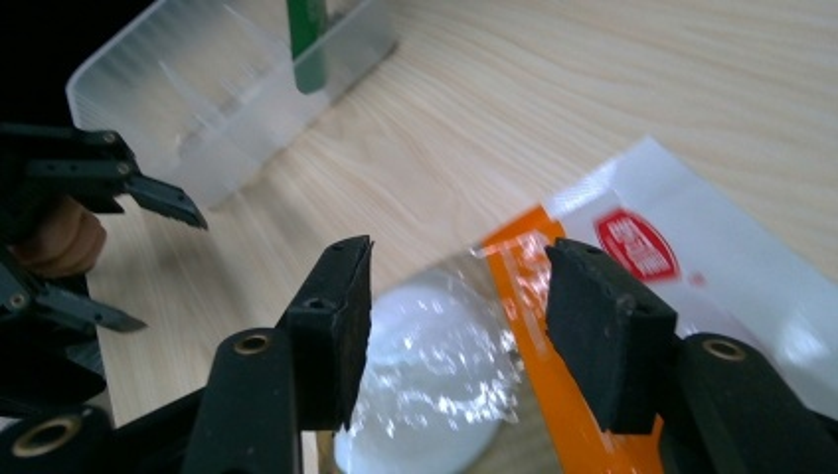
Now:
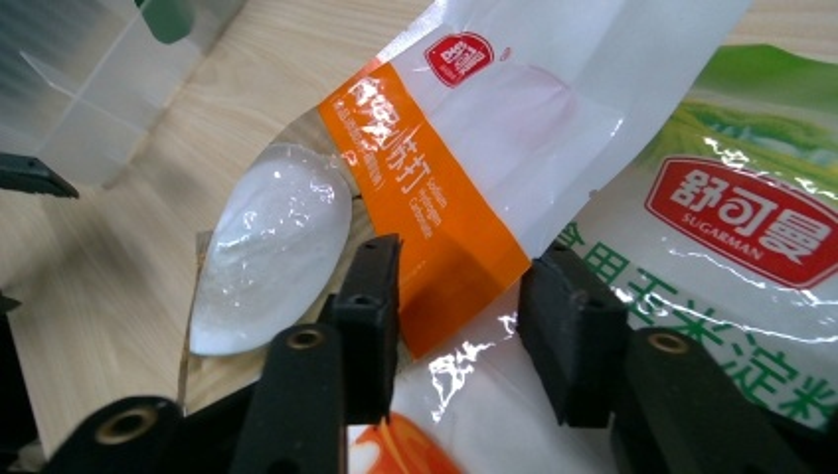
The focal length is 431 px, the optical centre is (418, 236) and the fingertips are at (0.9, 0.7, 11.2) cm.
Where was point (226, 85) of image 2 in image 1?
[352, 148]
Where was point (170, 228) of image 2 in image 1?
[272, 268]
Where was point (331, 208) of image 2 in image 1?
[489, 357]
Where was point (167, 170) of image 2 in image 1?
[278, 212]
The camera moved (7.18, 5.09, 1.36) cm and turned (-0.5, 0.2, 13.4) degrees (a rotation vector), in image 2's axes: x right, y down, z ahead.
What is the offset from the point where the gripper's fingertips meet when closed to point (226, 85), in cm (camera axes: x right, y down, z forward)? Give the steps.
In image 1: (352, 148)
Lens distortion: small
Without the rotation = (352, 148) rotated by (0.5, -0.2, -13.4) degrees = (331, 162)
Parallax in x = 331 − 226 = 105 px
Pixels from centre = 331 − 418 = -87 px
Depth = (focal length × move right − pixels from centre × move ahead) / parallax = (431 × 7.18 − (-87) × 1.36) / 105 = (3094.58 − (-118.32)) / 105 = 3212.9 / 105 = 30.6 cm
Right of the camera = (x − centre x) × depth / focal length = (226 − 418) × 30.6 / 431 = -13.6 cm
Down from the camera = (y − centre y) × depth / focal length = (85 − 236) × 30.6 / 431 = -10.7 cm
Offset = (right, down, depth) − fingertips = (-13.6, -10.7, 30.6) − (0.9, 0.7, 11.2) = (-14.5, -11.4, 19.4) cm
Is that point where the fingertips would close? no
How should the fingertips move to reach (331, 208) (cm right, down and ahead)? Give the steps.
In image 1: (489, 357)
Lens distortion: small
Without the rotation = (489, 357) rotated by (0.5, -0.2, -13.4) degrees = (513, 333)
Parallax in x = 513 − 331 = 182 px
Pixels from centre = 513 − 418 = 95 px
Depth = (focal length × move right − pixels from centre × move ahead) / parallax = (431 × 7.18 − 95 × 1.36) / 182 = (3094.58 − 129.2) / 182 = 2965.38 / 182 = 16.3 cm
Right of the camera = (x − centre x) × depth / focal length = (331 − 418) × 16.3 / 431 = -3.3 cm
Down from the camera = (y − centre y) × depth / focal length = (208 − 236) × 16.3 / 431 = -1.1 cm
Offset = (right, down, depth) − fingertips = (-3.3, -1.1, 16.3) − (0.9, 0.7, 11.2) = (-4.2, -1.8, 5.1) cm
Is that point where the fingertips would close? no
